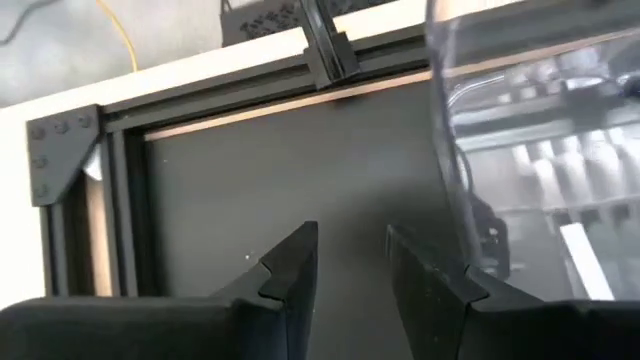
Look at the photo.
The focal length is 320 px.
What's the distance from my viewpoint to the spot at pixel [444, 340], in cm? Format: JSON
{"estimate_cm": 6.6}

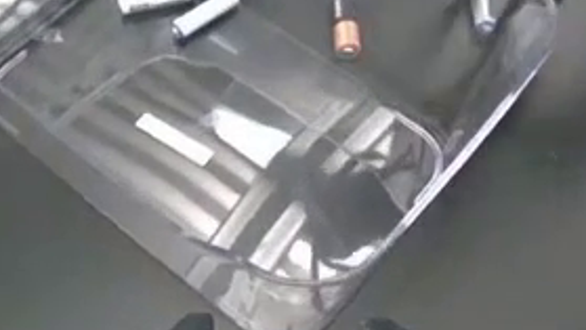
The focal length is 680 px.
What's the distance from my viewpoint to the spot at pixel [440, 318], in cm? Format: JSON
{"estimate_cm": 32.1}

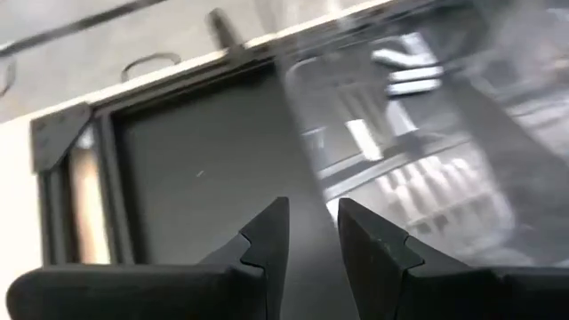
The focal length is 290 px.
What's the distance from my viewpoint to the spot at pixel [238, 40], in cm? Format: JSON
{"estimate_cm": 29.2}

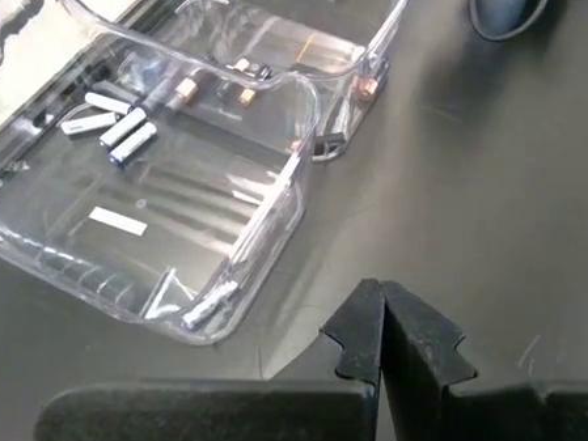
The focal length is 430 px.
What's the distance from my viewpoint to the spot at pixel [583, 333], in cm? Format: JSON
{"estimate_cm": 27.5}

